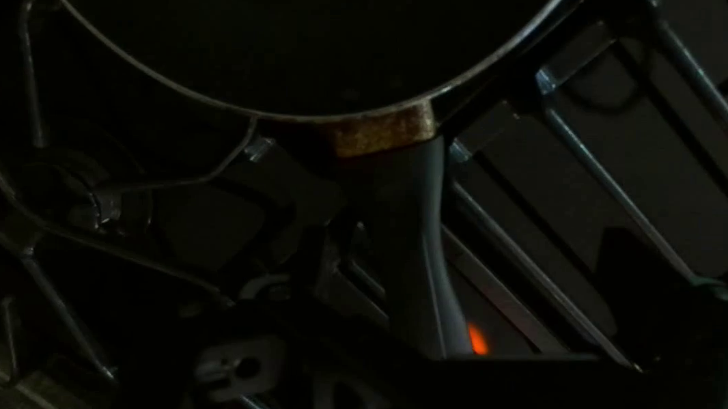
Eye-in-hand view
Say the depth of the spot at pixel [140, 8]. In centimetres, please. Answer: 17.8 centimetres.
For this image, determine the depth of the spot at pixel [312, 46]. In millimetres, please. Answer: 185 millimetres.
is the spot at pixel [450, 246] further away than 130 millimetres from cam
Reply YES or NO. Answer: YES.
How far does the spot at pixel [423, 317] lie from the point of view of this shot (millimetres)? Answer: 187 millimetres.
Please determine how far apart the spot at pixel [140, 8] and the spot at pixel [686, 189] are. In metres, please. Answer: 0.284 metres.
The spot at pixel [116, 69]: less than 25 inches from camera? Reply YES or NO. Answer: YES.
